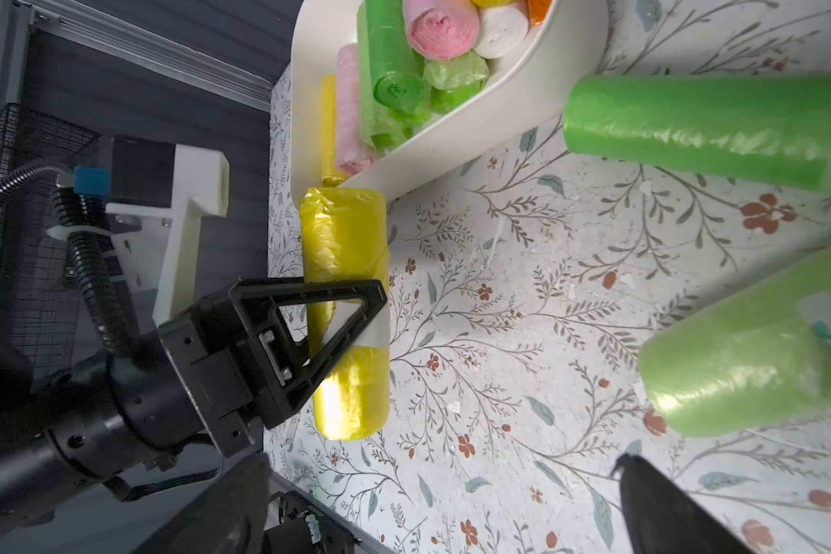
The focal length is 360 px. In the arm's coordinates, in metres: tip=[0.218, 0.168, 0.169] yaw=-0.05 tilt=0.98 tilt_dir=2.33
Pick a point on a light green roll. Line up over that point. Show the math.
Light green roll: at (778, 346)
Going straight down, the gripper lands at: (653, 400)
Offset right in the image ≈ 0.060 m
Offset up in the image ≈ 0.031 m
Image right, in the arm's axes = (cos(yaw), sin(yaw)) = (cos(-0.05), sin(-0.05)) = (0.999, -0.050)
Image up, in the arm's axes = (-sin(yaw), cos(yaw)) = (0.050, 0.999)
Move = offset right × image right + offset up × image up = 0.060 × (0.999, -0.050) + 0.031 × (0.050, 0.999) = (0.061, 0.028) m
New position = tip + move = (0.218, 0.168) + (0.061, 0.028) = (0.279, 0.196) m
Distance to move = √(0.061² + 0.028²) = 0.067 m
Lined up to begin with (within 0.02 m)? 0.067 ≥ 0.02, so no
